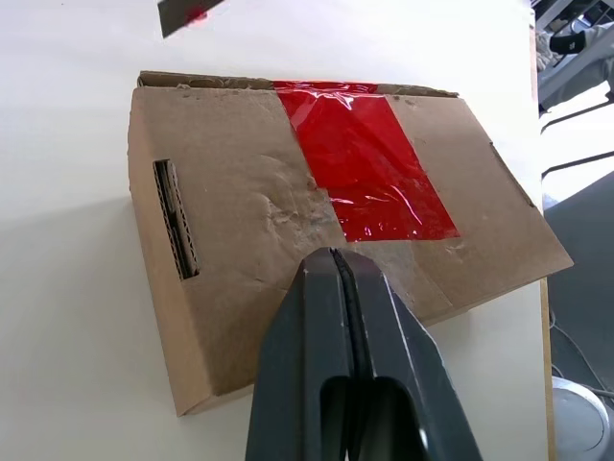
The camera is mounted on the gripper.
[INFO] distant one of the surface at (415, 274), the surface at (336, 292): The surface at (415, 274)
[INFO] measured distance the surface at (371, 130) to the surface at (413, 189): 2.8cm
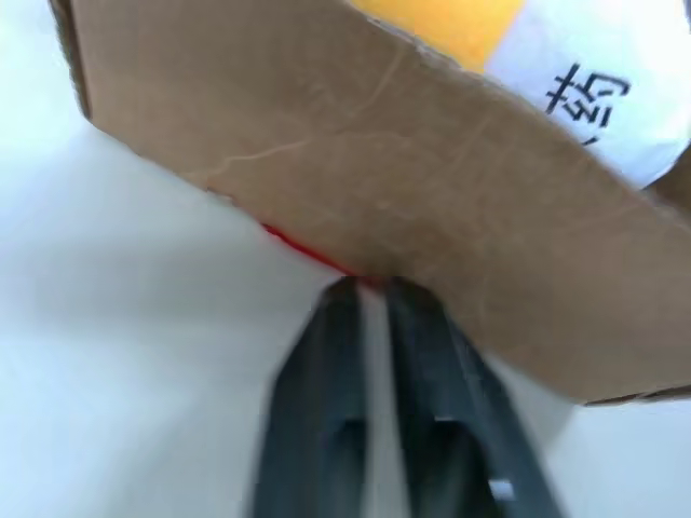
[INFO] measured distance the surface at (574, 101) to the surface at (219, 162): 7.6cm
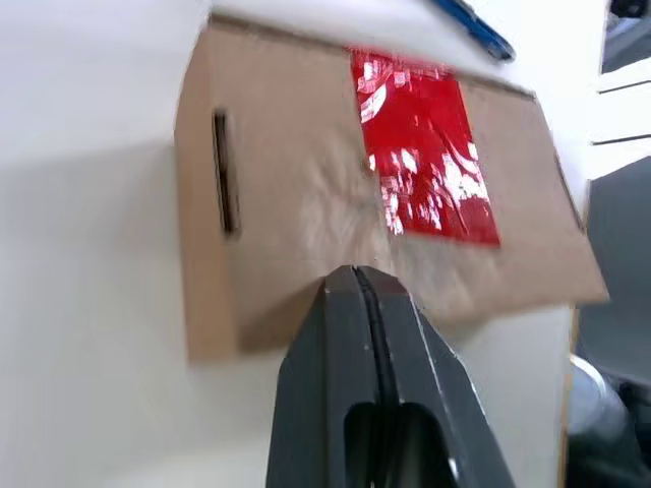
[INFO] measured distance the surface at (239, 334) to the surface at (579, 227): 12.8cm
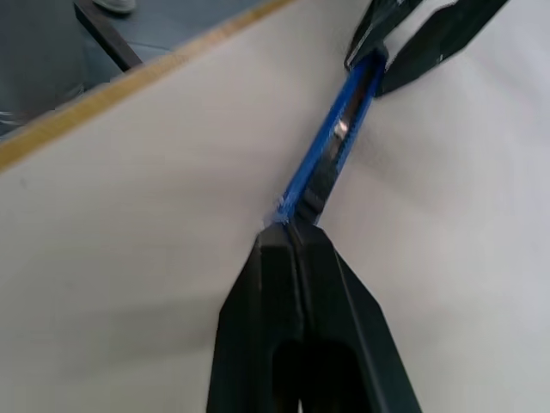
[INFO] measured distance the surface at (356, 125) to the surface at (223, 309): 9.2cm
